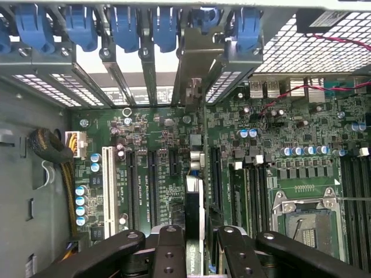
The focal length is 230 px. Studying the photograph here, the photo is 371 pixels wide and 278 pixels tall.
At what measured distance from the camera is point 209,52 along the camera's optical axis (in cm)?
12.5

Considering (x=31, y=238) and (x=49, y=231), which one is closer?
(x=31, y=238)

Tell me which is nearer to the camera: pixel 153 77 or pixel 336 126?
pixel 153 77

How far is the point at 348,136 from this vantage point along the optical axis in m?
0.25

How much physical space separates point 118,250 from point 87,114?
0.543 ft

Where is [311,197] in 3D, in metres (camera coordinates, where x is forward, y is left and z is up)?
(0.237, -0.133, -0.059)

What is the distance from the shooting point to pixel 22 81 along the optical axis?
0.14 meters

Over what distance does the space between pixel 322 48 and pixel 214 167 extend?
0.429 feet

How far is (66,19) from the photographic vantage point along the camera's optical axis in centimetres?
10.2

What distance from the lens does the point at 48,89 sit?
0.16 metres

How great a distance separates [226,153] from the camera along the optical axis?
9.11 inches

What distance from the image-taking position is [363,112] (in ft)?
0.83

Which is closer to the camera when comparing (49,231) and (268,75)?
(49,231)

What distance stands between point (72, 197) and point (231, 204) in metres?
0.15

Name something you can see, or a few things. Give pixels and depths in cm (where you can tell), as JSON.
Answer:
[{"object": "motherboard", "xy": [151, 174], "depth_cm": 22.3}, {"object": "gpu", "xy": [195, 197]}]

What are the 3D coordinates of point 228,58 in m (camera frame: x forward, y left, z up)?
(0.125, -0.024, 0.046)

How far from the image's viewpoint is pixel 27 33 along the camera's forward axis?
102 millimetres

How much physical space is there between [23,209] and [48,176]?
0.03 metres
